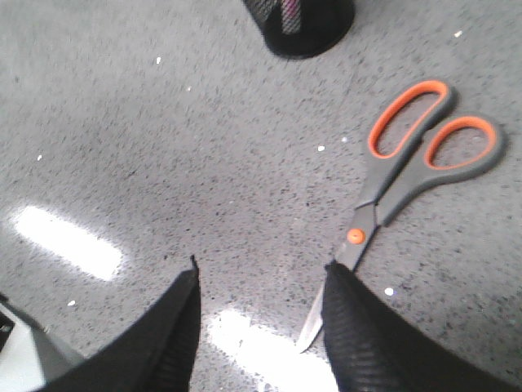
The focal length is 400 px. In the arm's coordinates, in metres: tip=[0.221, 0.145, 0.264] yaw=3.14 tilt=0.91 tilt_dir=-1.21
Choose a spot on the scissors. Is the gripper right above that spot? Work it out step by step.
Scissors: at (403, 173)
Going straight down, the gripper lands at: (372, 341)
Offset right in the image ≈ 0.037 m
Offset up in the image ≈ 0.097 m
Image right, in the arm's axes = (cos(yaw), sin(yaw)) = (cos(3.14), sin(3.14)) = (-1.000, 0.002)
Image up, in the arm's axes = (-sin(yaw), cos(yaw)) = (-0.002, -1.000)
Move = offset right × image right + offset up × image up = 0.037 × (-1.000, 0.002) + 0.097 × (-0.002, -1.000) = (-0.037, -0.097) m
Target = tip + move = (0.221, 0.145) + (-0.037, -0.097) = (0.184, 0.048) m
Distance to move = √((-0.037)² + (-0.097)²) = 0.104 m
Lined up (within 0.02 m)? 0.104 ≥ 0.02, so no
